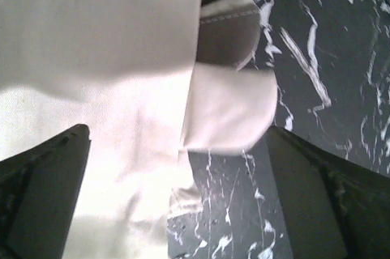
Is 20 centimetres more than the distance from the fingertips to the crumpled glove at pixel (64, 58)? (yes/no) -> Yes.
